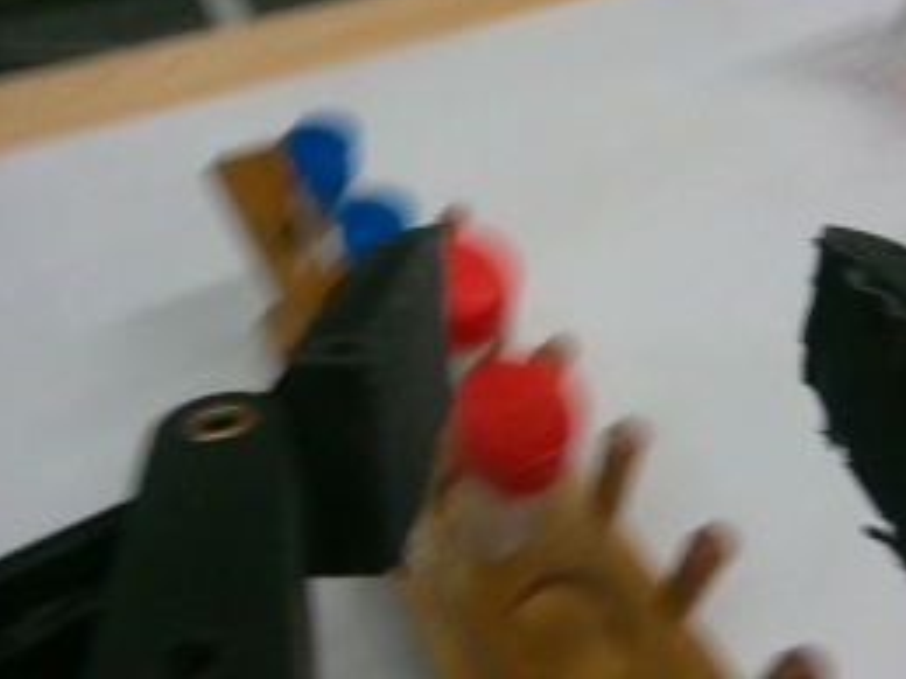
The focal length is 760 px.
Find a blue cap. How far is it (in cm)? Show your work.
Position in the image: (320, 152)
Edges: (318, 113), (318, 204)
Apparent size = 204 - 113 = 91 px
Actual size: about 2.1 cm
Distance from the camera = focal length * actual size / apparent size = 760 * 2.1 / 91 = 17.5 cm
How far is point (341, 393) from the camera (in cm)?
7.1
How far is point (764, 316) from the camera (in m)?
0.309
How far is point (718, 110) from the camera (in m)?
0.408
